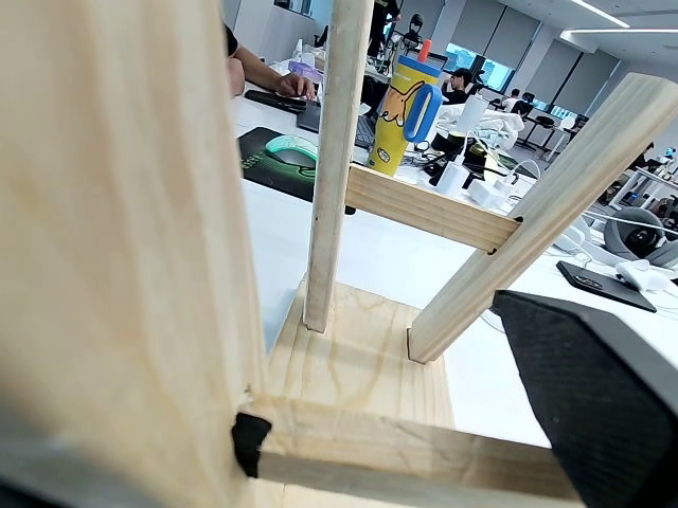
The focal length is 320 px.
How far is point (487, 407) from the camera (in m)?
0.245
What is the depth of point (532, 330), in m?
0.075
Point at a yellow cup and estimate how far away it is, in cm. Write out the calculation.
Pixel: (413, 101)
Opposite edges: (381, 110), (431, 127)
Size in pixels = sqrt((431 - 381)**2 + (127 - 110)**2) = 53 px
Real size ~ 9.4 cm
Depth = focal length * real size / size in pixels = 320 * 9.4 / 53 = 56.8 cm
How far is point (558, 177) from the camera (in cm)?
17.8
